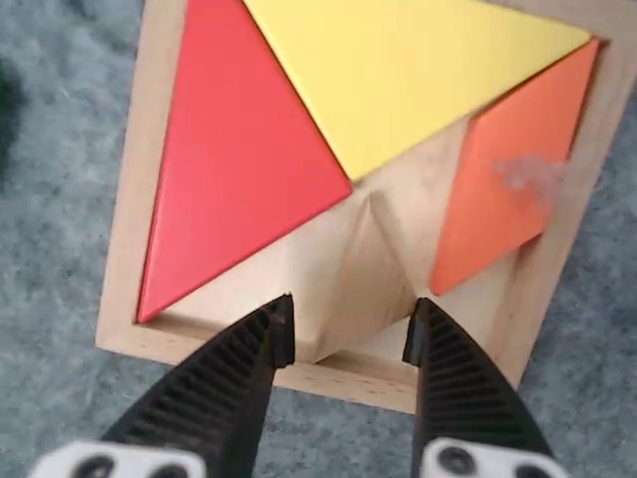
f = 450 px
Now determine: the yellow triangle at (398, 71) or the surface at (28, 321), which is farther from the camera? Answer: the surface at (28, 321)
